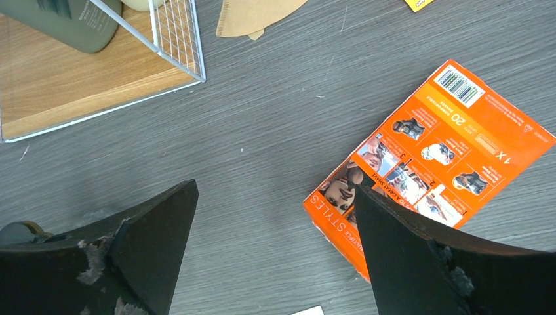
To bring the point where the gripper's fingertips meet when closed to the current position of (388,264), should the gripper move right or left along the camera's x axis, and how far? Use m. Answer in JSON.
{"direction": "right", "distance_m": 0.043}

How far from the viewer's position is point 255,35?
0.990 ft

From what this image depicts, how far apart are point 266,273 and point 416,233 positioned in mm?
222

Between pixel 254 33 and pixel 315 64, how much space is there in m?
0.08

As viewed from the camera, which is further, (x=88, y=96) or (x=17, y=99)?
(x=17, y=99)

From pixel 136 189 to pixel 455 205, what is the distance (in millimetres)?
321

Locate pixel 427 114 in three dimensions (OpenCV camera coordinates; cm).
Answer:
(12.1, -3.6, 23.1)

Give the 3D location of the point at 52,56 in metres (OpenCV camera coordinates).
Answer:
(-0.290, -0.130, 0.358)

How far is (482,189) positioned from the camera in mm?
218

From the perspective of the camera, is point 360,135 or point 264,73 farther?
point 264,73

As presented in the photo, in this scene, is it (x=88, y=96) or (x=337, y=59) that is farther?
(x=88, y=96)

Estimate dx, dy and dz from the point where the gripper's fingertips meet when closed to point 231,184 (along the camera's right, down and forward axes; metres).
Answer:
(-0.047, 0.010, 0.146)

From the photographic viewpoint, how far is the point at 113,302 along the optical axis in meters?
0.08

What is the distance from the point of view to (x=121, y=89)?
1.071 ft

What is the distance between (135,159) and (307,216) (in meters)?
0.21

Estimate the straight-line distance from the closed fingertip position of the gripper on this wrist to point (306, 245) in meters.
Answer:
0.14

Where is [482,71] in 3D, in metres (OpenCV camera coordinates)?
(0.178, -0.076, 0.245)

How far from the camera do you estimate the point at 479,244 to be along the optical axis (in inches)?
2.86

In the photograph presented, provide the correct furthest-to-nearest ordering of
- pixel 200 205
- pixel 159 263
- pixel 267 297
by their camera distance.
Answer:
pixel 200 205 → pixel 267 297 → pixel 159 263

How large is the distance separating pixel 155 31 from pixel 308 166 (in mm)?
180

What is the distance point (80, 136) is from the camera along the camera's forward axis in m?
0.35

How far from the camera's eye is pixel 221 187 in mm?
298

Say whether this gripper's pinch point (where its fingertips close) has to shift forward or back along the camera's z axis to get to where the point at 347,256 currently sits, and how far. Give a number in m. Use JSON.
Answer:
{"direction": "forward", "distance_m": 0.094}

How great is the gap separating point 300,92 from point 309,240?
0.476 ft

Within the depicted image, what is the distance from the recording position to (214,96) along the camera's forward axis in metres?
0.31

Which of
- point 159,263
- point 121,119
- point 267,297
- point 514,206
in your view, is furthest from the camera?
point 121,119

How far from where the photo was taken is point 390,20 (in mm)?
269
